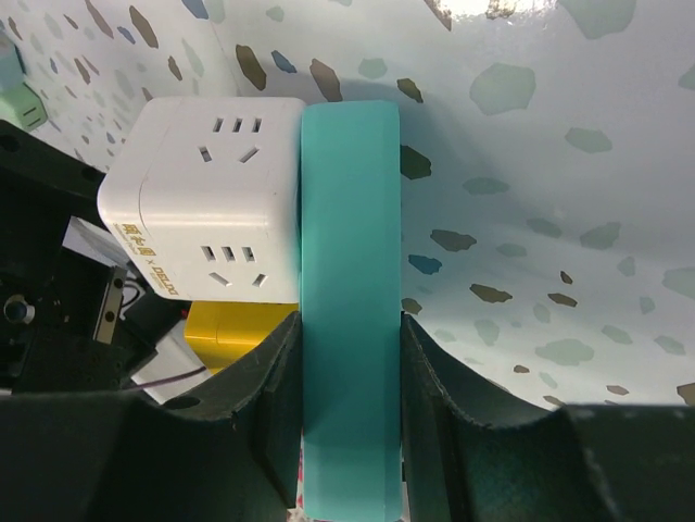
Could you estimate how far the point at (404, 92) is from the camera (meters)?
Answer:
0.14 meters
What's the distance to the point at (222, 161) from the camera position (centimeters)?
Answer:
13 centimeters
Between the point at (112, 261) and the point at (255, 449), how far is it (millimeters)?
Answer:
822 millimeters
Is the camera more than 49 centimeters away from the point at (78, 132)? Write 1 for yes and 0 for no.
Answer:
0
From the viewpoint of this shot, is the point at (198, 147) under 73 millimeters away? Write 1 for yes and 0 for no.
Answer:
0
